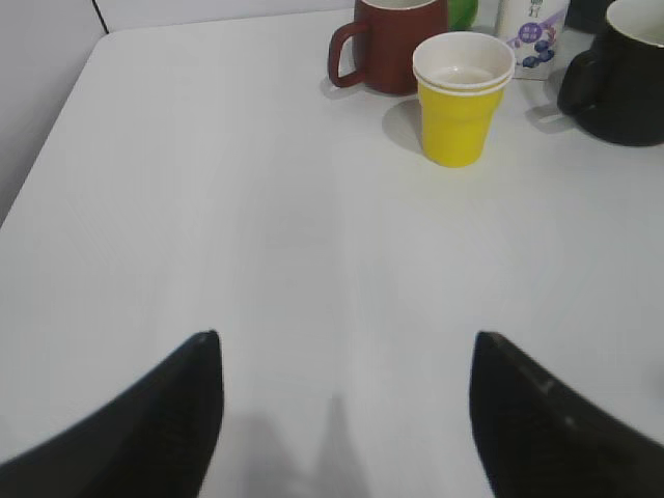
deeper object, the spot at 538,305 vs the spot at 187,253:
The spot at 187,253.
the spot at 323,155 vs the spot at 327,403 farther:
The spot at 323,155.
